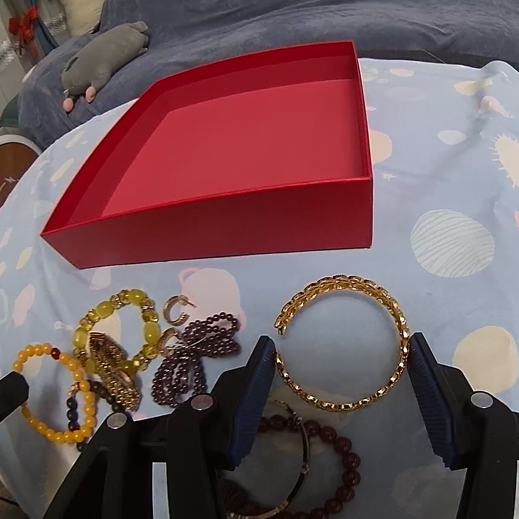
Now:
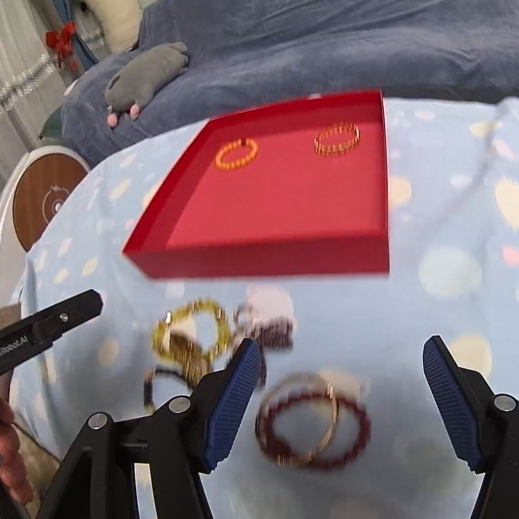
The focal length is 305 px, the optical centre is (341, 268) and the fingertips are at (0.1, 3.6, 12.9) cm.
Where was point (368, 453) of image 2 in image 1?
[358, 500]
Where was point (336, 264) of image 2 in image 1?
[300, 231]
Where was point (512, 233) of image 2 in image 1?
out of view
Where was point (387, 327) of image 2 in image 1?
[373, 322]
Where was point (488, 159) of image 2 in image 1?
[481, 114]
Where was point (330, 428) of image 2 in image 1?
[300, 469]
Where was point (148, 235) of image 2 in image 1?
[75, 209]
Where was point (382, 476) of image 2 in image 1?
out of view
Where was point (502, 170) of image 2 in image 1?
[499, 126]
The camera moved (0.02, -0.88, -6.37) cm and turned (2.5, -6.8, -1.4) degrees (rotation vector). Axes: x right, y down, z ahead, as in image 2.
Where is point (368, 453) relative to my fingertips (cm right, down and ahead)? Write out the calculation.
Match in image 1: (358, 500)
Lens distortion: too large to triangulate
Depth by eye ≈ 15.7 cm
Right of the camera ≈ 1.6 cm
Down from the camera ≈ 11.0 cm
Offset = (right, down, depth) - fingertips = (1.6, 11.0, 15.7) - (0.1, 3.6, 12.9) = (1.5, 7.4, 2.8) cm
If I closed now, would that point be between the fingertips? no
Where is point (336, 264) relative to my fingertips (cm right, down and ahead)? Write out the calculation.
Match in image 1: (300, 231)
Lens distortion: small
With the camera's turn undone = (300, 231) rotated by (-2.5, 6.8, 1.4) degrees = (337, 244)
Parallax in y = 244 - 264 = -20 px
Pixels from centre = 244 - 268 = -24 px
Depth = (focal length * move down - pixels from centre * move ahead) / parallax = (305 * (-0.88) - (-24) * (-6.37)) / (-20) = (-268.4 - 152.88) / (-20) = -421.28 / (-20) = 21.1 cm
Right of the camera = (x - centre x) * depth / focal length = (336 - 341) * 21.1 / 305 = -0.3 cm
Down from the camera = (y - centre y) * depth / focal length = (264 - 268) * 21.1 / 305 = -0.3 cm
Offset = (right, down, depth) - fingertips = (-0.3, -0.3, 21.1) - (0.1, 3.6, 12.9) = (-0.4, -3.9, 8.2) cm
If I closed now, would that point be between the fingertips? no
